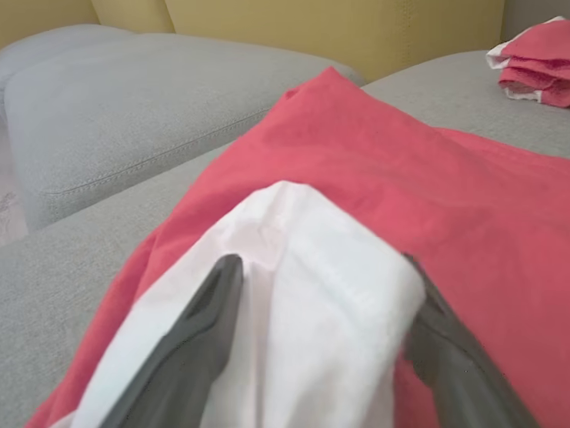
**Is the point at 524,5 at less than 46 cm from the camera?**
no

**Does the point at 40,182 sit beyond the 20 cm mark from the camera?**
yes

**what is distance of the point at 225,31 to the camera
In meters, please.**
The point at 225,31 sits about 1.114 m away.

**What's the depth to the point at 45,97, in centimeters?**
77.3 cm.

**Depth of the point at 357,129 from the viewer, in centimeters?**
The depth is 23.0 cm.

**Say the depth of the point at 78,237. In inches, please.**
I'd say 10.8 in.

